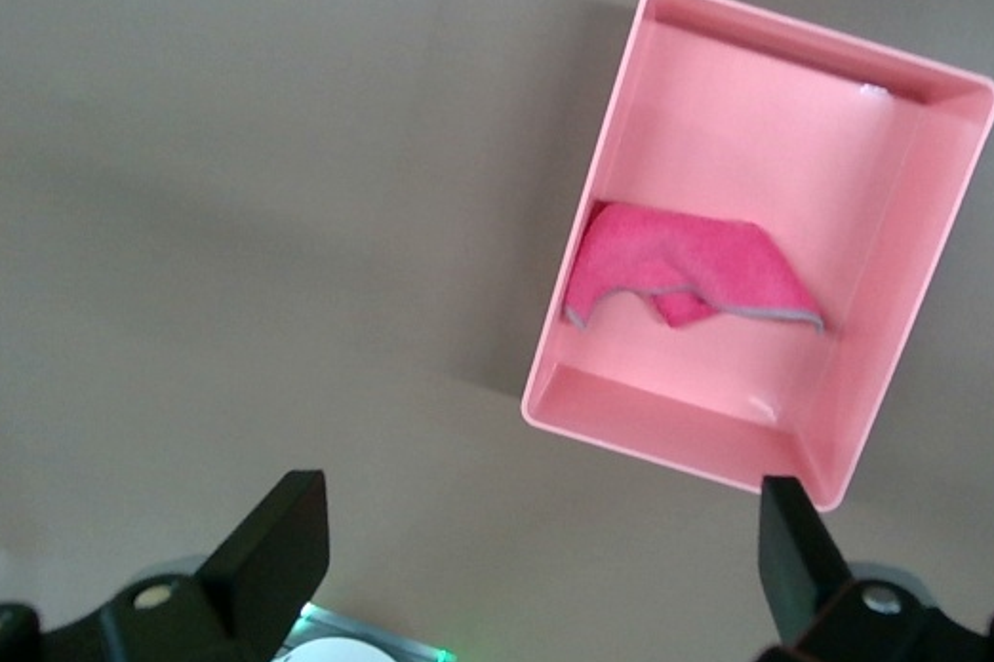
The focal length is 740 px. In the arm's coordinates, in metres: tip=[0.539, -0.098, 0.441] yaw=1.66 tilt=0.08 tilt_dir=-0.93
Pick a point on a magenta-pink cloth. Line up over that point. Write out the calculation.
Magenta-pink cloth: at (699, 267)
Spot straight below the gripper: (618, 220)
Error right in the picture: about 0.060 m
Error up in the picture: about -0.034 m
Picture right, in the arm's axes = (cos(yaw), sin(yaw)) = (cos(1.66), sin(1.66)) = (-0.089, 0.996)
Picture up, in the arm's axes = (-sin(yaw), cos(yaw)) = (-0.996, -0.089)
Move = error right * picture right + error up * picture up = 0.060 * (-0.089, 0.996) + (-0.034) * (-0.996, -0.089) = (0.029, 0.063) m
Goal = tip + move = (0.539, -0.098) + (0.029, 0.063) = (0.568, -0.035) m
Length of the move = sqrt(0.029^2 + 0.063^2) = 0.069 m
Already lined up (within 0.02 m)? 0.069 >= 0.02, so no
